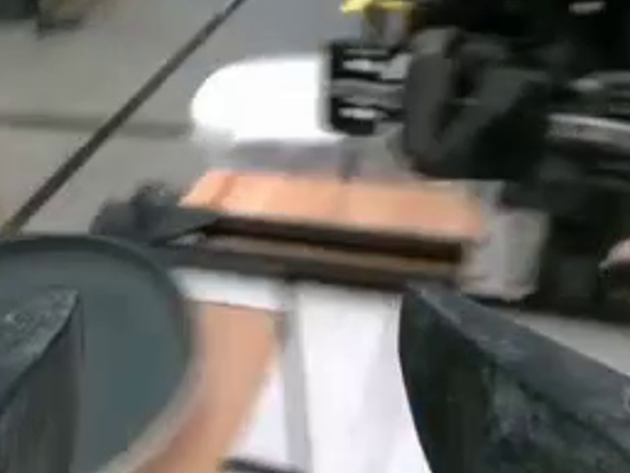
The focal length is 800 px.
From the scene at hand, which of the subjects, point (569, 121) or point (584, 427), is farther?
point (569, 121)

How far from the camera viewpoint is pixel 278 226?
751 mm

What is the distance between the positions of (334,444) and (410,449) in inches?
2.01

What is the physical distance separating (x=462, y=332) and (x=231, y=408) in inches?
13.03

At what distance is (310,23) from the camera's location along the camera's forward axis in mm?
3252

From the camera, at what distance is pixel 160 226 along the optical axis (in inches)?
30.59

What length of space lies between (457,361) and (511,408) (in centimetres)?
1.1

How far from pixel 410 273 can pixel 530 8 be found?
1.066 feet

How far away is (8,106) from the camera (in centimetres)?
291.8

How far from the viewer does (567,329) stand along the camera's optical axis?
0.653 metres

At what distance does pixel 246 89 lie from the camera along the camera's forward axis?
1.462m

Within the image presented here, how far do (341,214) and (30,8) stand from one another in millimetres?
3177

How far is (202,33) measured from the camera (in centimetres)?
331.9

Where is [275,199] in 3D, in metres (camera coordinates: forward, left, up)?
(0.805, 0.042, 0.037)

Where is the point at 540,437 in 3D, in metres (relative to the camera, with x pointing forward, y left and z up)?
(0.079, -0.020, -0.019)

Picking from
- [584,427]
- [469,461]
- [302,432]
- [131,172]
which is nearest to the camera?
[584,427]

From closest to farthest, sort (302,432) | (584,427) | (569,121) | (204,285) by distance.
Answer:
1. (584,427)
2. (569,121)
3. (302,432)
4. (204,285)

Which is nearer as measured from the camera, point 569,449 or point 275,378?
point 569,449

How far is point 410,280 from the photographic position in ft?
2.264

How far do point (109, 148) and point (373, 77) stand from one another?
226.2 centimetres

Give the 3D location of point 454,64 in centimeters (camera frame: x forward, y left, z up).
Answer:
(41.8, -6.9, 8.8)

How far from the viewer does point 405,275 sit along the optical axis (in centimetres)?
69.8

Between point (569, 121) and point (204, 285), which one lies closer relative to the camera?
point (569, 121)
